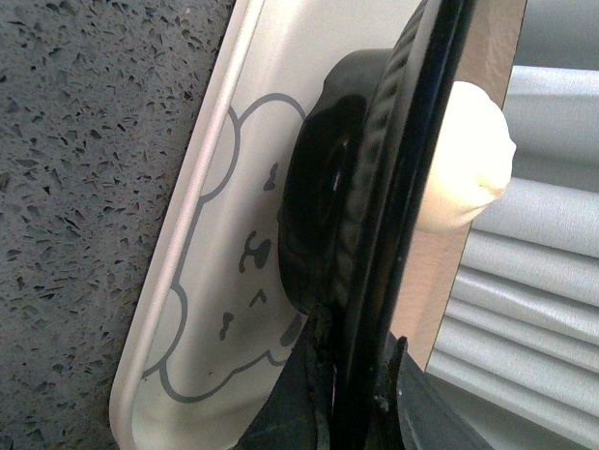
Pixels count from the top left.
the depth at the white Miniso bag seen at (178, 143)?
No white Miniso bag in this image
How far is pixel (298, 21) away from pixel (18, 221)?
About 9.7 centimeters
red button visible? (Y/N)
N
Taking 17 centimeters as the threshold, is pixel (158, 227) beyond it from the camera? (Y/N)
N
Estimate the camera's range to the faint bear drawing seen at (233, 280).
About 13.3 centimeters
